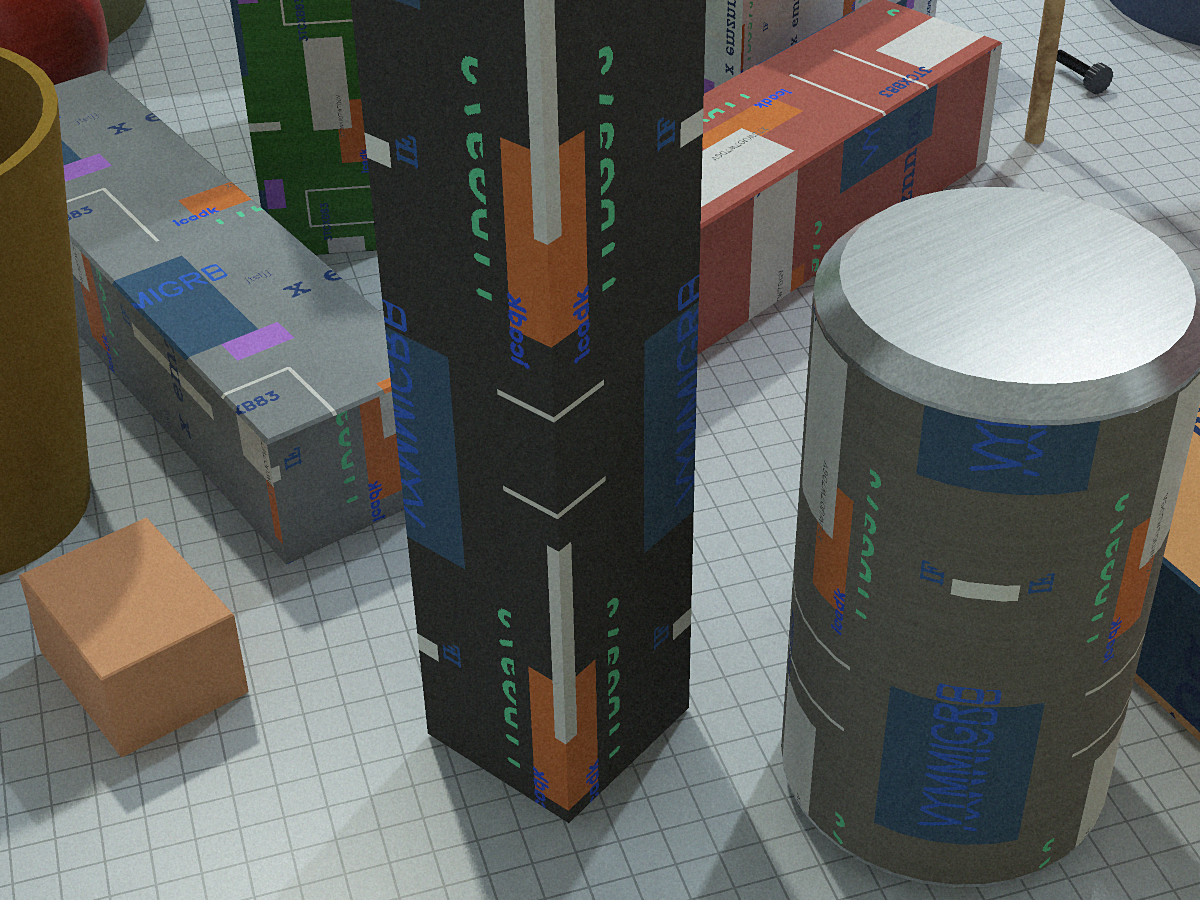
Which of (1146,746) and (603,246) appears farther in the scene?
(1146,746)

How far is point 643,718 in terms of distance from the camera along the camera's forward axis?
38.5 centimetres

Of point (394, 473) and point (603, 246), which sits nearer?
point (603, 246)

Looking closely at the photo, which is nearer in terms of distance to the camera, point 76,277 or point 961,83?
point 76,277

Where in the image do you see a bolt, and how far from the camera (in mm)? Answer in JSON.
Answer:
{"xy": [1091, 75], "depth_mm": 603}

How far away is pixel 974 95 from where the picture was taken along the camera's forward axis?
552 mm

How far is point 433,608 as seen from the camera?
0.368 meters

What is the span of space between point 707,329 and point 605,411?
0.584 feet

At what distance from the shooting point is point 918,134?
0.537 m

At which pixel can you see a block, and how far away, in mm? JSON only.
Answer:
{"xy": [135, 635], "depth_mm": 387}

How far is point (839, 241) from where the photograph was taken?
32.5 cm

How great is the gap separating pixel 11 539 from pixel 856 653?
0.678ft

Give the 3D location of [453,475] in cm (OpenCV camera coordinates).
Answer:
(-2.7, 0.5, 33.9)

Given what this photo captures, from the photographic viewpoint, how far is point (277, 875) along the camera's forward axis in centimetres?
36.8

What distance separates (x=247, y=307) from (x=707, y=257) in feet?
0.386

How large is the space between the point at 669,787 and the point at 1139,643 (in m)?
0.101

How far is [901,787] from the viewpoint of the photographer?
0.346 metres

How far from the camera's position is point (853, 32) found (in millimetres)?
556

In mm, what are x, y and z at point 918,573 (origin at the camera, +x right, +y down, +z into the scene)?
(53, 21, 313)
